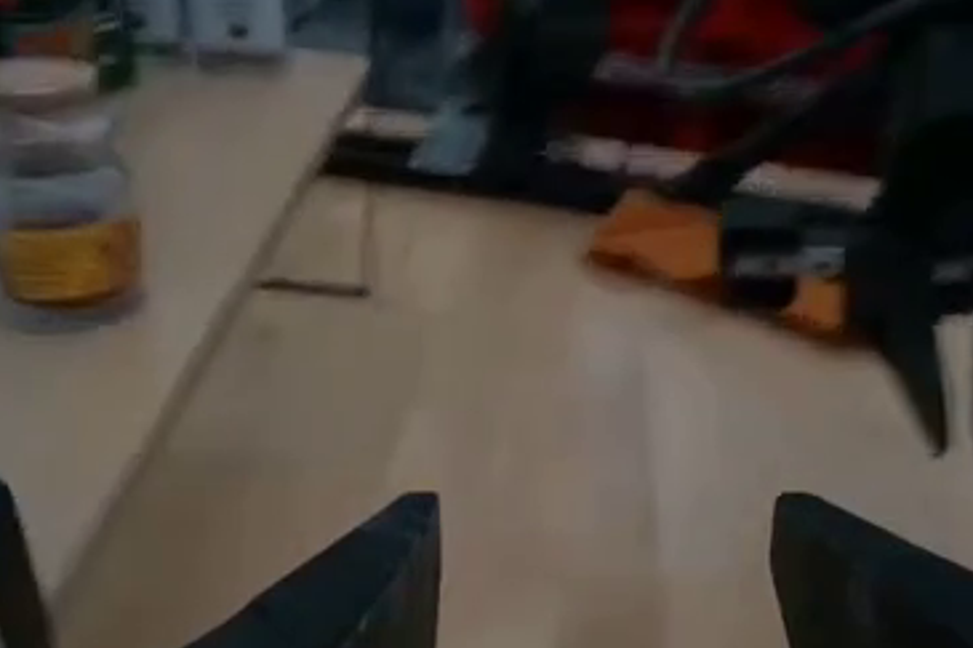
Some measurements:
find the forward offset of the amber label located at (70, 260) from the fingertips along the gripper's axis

approx. 4.4 inches

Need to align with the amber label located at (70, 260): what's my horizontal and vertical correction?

left 4.9 inches; up 0.5 inches

